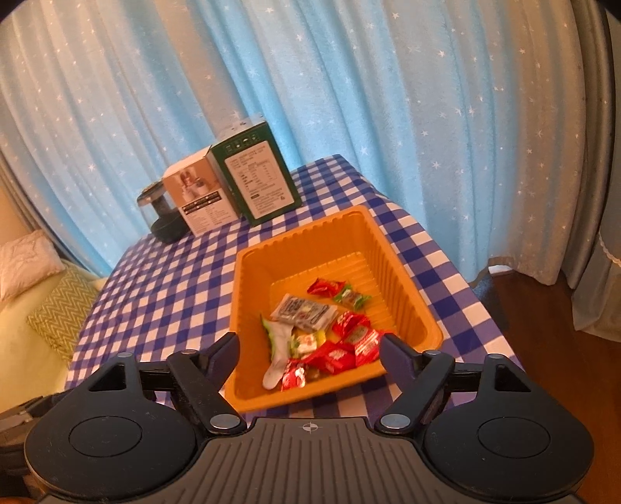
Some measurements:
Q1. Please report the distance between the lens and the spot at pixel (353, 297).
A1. About 37.8 centimeters

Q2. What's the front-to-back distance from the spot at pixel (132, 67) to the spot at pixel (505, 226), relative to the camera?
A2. About 36.0 centimeters

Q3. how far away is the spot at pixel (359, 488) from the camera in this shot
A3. About 3.9 centimeters

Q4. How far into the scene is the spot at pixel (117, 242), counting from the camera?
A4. About 125.1 centimeters

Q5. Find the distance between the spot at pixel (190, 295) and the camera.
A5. About 53.5 centimeters

